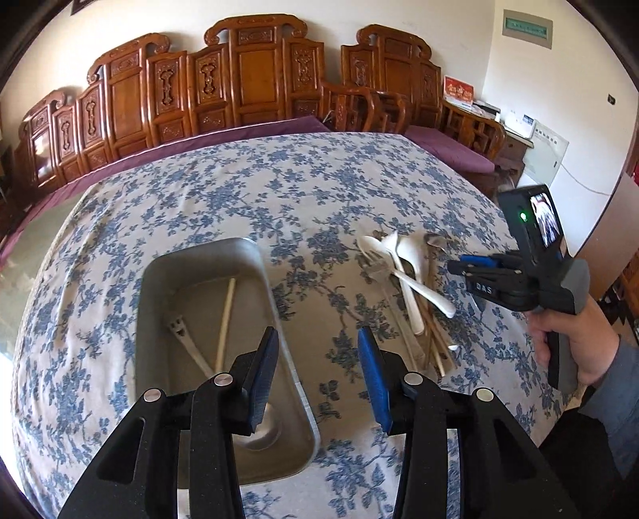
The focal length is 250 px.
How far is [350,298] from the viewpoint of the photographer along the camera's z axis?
10.10 inches

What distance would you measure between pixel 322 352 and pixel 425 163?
54.2cm

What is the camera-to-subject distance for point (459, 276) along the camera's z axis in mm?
287

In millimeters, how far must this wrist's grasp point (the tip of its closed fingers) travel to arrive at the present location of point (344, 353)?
97

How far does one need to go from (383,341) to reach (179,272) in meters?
0.220

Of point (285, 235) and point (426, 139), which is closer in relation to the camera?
point (285, 235)

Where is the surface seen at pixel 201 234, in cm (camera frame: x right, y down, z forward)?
(-16.3, -5.1, 31.3)

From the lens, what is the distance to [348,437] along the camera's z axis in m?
0.165

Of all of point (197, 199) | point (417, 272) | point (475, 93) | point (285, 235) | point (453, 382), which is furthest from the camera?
point (475, 93)

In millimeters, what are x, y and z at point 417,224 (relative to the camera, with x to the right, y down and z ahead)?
(152, -72, 353)

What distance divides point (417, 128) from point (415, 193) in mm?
1045

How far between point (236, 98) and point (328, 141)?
30.36 inches

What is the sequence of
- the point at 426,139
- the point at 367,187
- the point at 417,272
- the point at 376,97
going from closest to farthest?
the point at 417,272
the point at 367,187
the point at 376,97
the point at 426,139

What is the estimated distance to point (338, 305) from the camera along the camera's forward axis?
251mm

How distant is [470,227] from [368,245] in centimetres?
21.5

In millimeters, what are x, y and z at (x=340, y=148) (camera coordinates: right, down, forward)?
(52, -299, 543)

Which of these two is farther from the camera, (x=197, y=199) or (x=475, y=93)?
(x=475, y=93)

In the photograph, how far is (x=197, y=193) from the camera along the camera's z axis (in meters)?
0.386

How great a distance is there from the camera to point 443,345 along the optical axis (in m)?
0.215

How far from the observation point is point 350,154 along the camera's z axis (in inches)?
20.49

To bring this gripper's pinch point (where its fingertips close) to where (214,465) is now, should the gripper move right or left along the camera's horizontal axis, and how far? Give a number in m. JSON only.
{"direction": "left", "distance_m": 0.025}

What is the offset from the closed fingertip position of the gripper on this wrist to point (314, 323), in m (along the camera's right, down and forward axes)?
(-0.004, 0.015, 0.105)

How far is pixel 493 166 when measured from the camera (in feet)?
3.017

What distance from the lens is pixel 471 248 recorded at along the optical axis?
0.327 meters

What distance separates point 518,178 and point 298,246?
1894mm

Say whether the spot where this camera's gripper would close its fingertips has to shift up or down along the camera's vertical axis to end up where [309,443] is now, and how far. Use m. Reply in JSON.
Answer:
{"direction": "down", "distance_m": 0.102}
